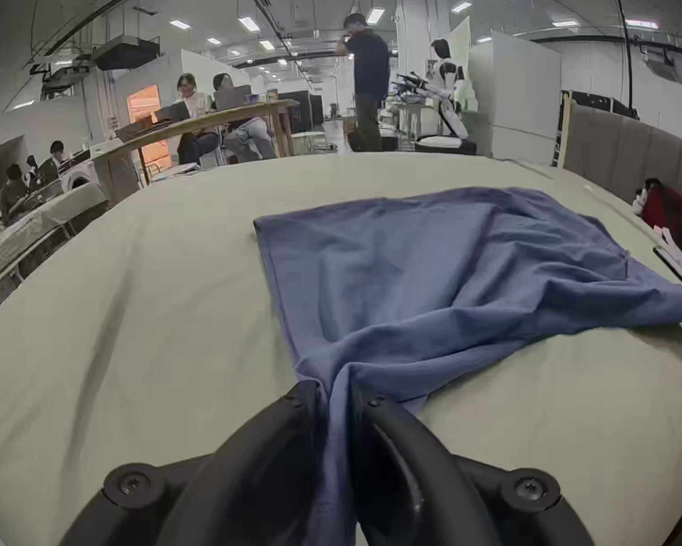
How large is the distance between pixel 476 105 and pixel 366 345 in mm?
3797

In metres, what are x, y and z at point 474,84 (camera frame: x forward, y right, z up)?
(2.557, 1.818, 2.516)

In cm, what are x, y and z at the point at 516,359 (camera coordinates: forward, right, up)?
(16.4, 13.8, -6.7)

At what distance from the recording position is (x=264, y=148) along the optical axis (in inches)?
87.56

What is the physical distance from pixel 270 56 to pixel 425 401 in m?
8.901

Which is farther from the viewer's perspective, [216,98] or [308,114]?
[308,114]

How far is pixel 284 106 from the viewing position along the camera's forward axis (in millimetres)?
1421

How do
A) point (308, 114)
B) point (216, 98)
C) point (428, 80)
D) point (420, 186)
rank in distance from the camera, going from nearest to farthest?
1. point (420, 186)
2. point (216, 98)
3. point (428, 80)
4. point (308, 114)

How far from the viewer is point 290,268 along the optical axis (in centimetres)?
26.9

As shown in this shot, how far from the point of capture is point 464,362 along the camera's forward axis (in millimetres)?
140

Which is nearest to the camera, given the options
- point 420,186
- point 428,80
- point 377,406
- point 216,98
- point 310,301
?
point 377,406

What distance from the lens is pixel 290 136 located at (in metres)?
2.042

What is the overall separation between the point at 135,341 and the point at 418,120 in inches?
154.40

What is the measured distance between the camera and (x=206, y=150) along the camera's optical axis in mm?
2128

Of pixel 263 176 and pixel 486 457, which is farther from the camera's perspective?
pixel 263 176

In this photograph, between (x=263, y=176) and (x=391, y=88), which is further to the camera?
(x=391, y=88)

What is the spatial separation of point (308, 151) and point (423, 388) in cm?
241.3

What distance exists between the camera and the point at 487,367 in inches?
5.71

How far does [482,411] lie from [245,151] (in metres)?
2.631

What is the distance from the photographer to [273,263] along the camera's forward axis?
0.919 ft

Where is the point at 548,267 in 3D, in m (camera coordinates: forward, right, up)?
(0.190, 0.192, 0.005)

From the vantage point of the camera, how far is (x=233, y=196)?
1.763ft

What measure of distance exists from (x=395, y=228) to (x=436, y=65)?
301.3 cm
